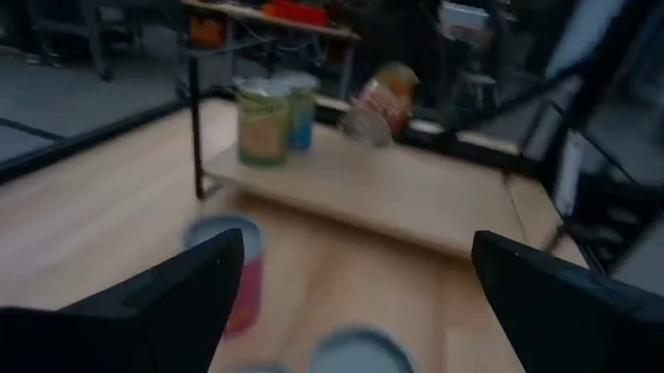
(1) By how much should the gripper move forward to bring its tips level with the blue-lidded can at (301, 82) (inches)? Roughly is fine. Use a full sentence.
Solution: Counting only the direction the gripper points, the blue-lidded can at (301, 82) is ahead of the jaw tips by 15 inches.
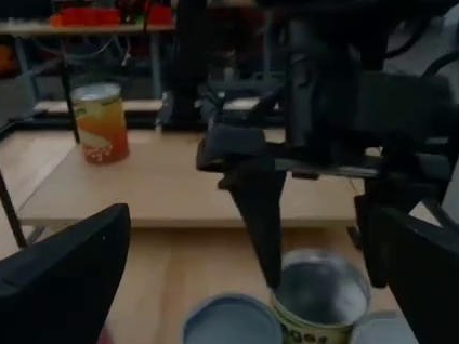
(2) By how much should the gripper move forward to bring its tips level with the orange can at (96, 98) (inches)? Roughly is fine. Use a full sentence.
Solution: Counting only the direction the gripper points, the orange can at (96, 98) is ahead of the jaw tips by 14 inches.
